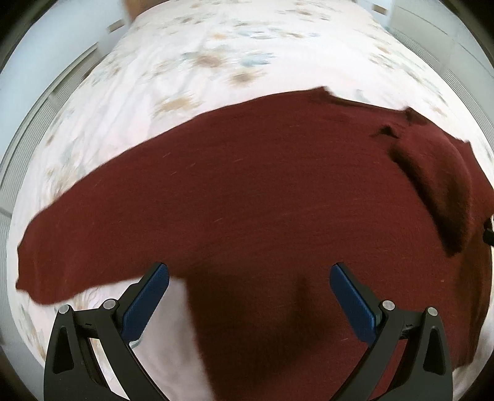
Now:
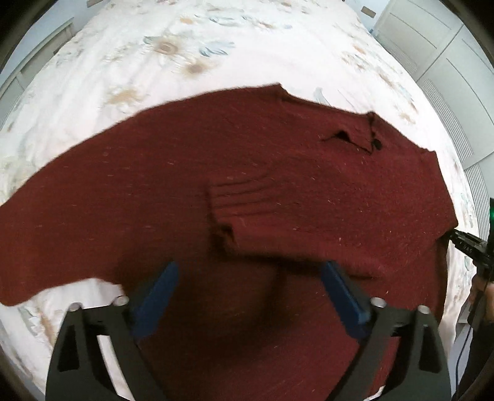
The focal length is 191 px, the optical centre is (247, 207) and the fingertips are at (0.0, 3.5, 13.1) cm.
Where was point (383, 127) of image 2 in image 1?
[421, 121]
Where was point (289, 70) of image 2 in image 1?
[329, 74]
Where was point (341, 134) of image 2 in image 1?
[386, 130]
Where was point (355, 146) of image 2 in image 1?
[399, 140]
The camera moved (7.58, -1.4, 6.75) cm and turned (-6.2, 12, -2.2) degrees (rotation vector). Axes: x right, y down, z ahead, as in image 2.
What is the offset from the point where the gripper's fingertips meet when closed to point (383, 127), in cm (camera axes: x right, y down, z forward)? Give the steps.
Same point in image 1: (421, 121)
Lens distortion: too large to triangulate
Depth by eye ≈ 19.5 cm
Right of the camera ≈ 18.6 cm
Down from the camera ≈ -11.0 cm
Offset = (right, down, depth) - fingertips = (18.6, -11.0, 19.5) - (0.0, 3.5, 13.1) = (18.6, -14.5, 6.4) cm
Is that point where the fingertips would close? no
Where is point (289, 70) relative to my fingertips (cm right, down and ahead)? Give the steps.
Same point in image 1: (329, 74)
Lens distortion: too large to triangulate
Depth by eye ≈ 21.4 cm
Right of the camera ≈ 5.9 cm
Down from the camera ≈ -19.5 cm
Offset = (right, down, depth) - fingertips = (5.9, -19.5, 21.4) - (0.0, 3.5, 13.1) = (5.9, -23.0, 8.3) cm
Is that point where the fingertips would close? no
